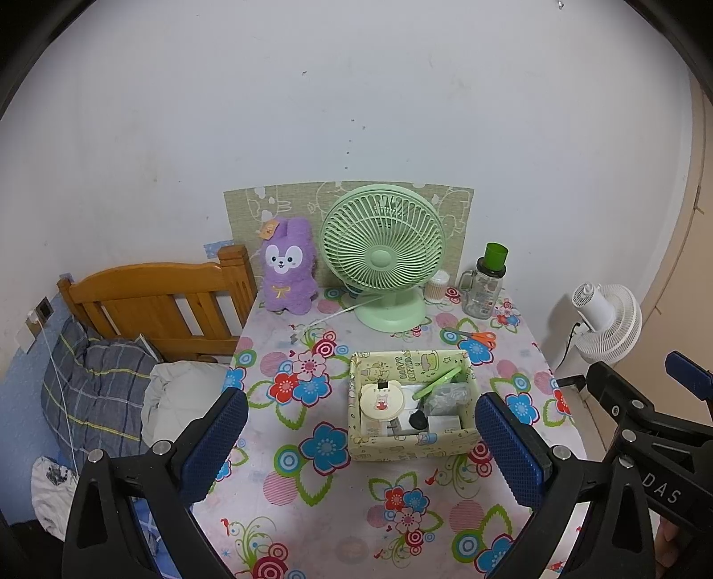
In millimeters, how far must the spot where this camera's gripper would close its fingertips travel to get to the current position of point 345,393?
377

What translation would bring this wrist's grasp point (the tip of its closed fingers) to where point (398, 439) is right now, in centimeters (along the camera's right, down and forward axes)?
(5.0, 12.9, 19.1)

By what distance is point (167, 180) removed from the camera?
0.502 metres

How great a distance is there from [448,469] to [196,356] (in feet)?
2.938

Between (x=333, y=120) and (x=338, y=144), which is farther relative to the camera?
(x=338, y=144)

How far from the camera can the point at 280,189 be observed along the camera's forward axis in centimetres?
56.1

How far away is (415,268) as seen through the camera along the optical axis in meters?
0.453

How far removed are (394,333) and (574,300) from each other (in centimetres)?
60.5

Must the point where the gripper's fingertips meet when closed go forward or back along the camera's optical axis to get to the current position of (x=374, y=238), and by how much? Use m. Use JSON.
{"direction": "forward", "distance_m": 0.286}

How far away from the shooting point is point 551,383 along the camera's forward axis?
0.479m

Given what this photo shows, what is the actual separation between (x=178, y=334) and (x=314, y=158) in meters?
0.731

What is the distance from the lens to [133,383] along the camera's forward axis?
642 millimetres

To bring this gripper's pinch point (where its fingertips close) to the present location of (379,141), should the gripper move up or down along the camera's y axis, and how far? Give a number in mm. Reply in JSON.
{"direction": "up", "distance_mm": 395}

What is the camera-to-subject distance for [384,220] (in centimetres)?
39.4

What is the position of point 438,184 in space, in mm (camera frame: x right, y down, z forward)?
(181, -293, 564)

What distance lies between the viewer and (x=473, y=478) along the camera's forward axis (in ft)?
1.157

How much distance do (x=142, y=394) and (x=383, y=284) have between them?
31.56 inches

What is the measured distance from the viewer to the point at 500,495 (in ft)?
1.061

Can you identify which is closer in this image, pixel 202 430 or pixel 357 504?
pixel 202 430

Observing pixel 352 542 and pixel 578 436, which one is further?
pixel 578 436

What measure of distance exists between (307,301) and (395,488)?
1.478 ft

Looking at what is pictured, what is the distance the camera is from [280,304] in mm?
634

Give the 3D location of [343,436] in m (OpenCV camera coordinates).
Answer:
(-0.027, 0.207, 0.423)

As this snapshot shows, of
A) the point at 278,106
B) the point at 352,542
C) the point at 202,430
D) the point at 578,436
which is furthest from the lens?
the point at 278,106

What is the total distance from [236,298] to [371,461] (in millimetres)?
549

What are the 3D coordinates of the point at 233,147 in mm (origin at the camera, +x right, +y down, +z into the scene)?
(-281, -365, 480)

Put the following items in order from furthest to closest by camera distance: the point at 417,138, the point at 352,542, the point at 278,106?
1. the point at 417,138
2. the point at 278,106
3. the point at 352,542
